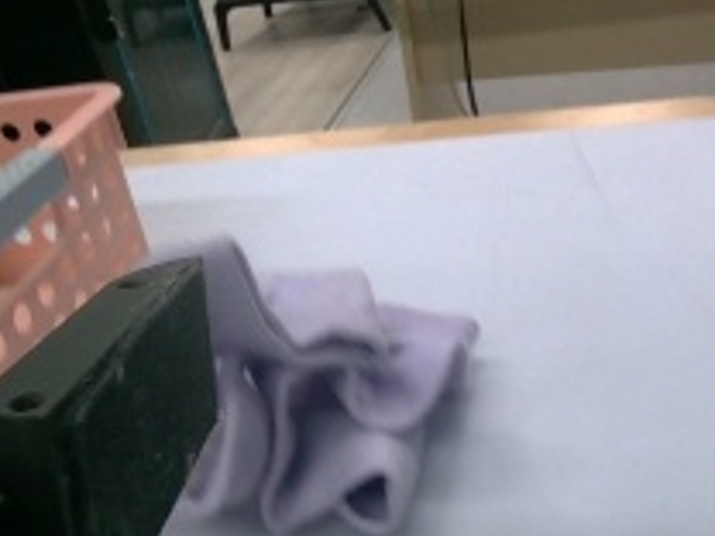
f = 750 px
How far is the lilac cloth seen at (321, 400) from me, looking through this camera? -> Roughly 0.200 m from the viewpoint.
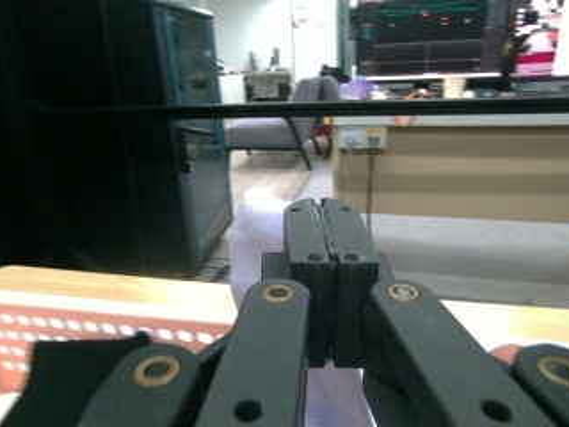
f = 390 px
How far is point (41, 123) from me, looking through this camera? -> Roughly 1.351 m from the viewpoint.
